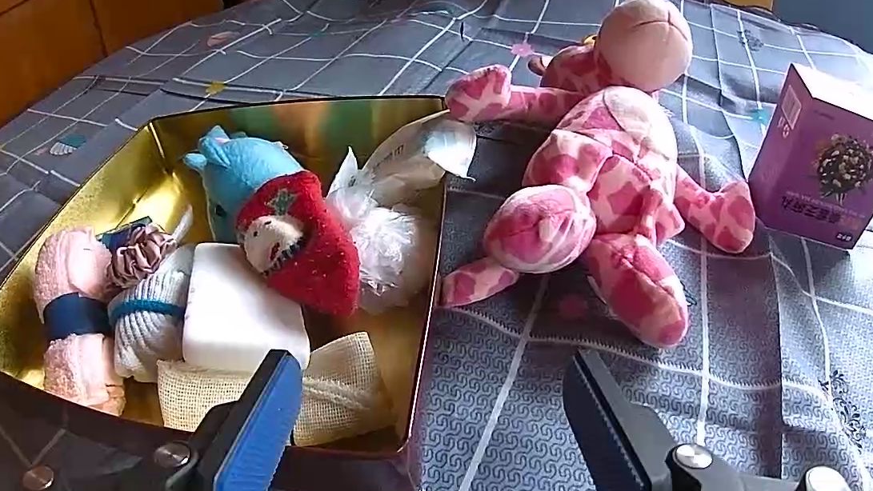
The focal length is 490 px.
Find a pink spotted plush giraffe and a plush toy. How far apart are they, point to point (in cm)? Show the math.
Pink spotted plush giraffe: at (608, 190), depth ≈ 24.9 cm
Plush toy: at (266, 205), depth ≈ 25.2 cm
Offset in the image plane ≈ 18.2 cm
Depth offset = 25.2 - 24.9 = 0.3 cm
Straight-line distance = √(offset in the image plane² + depth offset²) = √(18.2² + 0.3²) = 18.2 cm
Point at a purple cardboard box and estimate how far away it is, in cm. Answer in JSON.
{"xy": [834, 147], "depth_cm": 25.5}
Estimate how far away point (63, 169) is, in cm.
42.5
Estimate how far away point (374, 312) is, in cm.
23.5
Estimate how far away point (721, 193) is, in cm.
29.8
